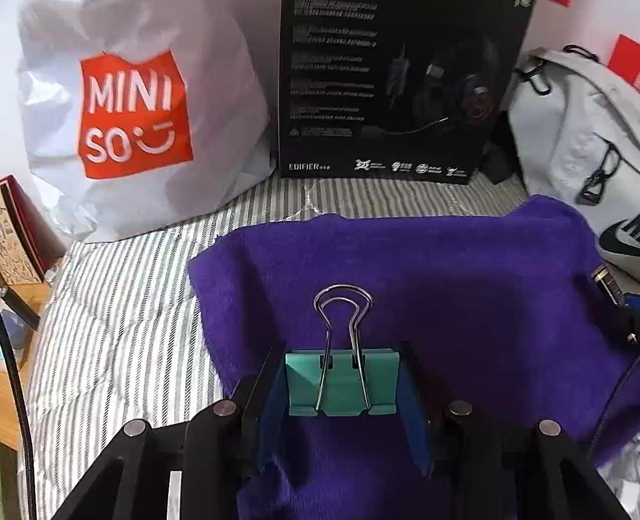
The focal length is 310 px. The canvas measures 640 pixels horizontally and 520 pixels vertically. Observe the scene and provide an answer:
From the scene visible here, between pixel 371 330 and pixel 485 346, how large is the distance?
84 mm

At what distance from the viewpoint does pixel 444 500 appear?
0.125 meters

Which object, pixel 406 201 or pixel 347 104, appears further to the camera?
pixel 406 201

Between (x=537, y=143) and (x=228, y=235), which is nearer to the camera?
(x=228, y=235)

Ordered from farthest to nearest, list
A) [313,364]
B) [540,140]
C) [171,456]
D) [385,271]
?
[540,140]
[385,271]
[313,364]
[171,456]

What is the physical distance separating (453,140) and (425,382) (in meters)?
0.264

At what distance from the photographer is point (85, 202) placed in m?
0.194

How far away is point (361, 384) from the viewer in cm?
10.3

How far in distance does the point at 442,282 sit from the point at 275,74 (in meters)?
0.219

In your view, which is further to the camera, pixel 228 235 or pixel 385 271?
pixel 385 271

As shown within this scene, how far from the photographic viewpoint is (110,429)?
5.80 inches

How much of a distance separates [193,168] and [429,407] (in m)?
0.206

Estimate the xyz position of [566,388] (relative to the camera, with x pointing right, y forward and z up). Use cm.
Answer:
(18.6, 16.3, -9.7)

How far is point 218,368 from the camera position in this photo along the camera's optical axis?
0.145 metres

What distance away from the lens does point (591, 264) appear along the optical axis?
21.4 centimetres

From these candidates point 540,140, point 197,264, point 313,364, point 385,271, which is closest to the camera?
point 313,364

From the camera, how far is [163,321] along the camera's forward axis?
201mm

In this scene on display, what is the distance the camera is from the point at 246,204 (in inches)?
10.96

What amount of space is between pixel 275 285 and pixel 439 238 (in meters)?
0.127

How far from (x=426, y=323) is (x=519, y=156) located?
262 millimetres

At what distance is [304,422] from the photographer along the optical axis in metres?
0.159

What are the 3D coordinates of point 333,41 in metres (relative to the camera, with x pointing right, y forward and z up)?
(0.007, 0.194, 0.169)

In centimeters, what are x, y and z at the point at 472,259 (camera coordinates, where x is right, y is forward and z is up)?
(12.5, 23.3, 0.1)
